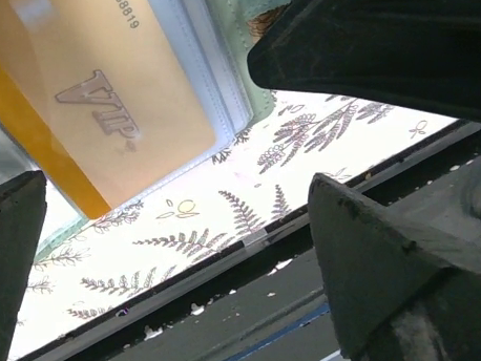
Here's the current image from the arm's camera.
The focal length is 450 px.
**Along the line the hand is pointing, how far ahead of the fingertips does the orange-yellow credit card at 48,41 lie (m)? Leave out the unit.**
0.016

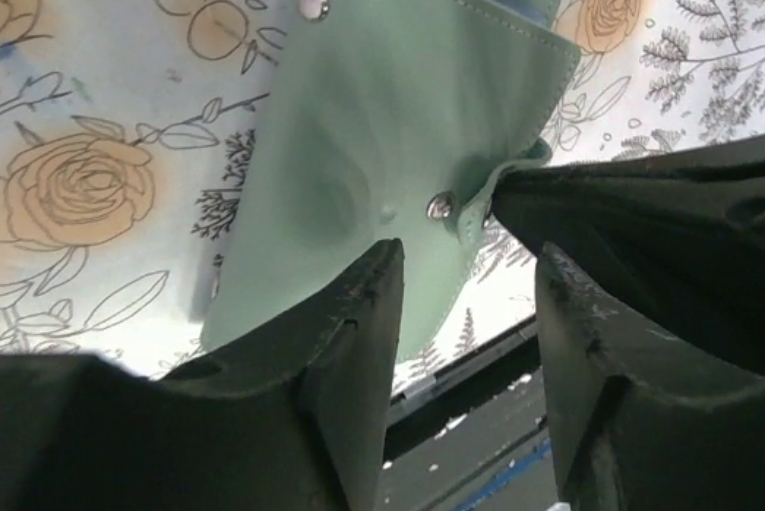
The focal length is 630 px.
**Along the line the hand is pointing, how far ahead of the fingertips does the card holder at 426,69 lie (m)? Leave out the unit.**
0.028

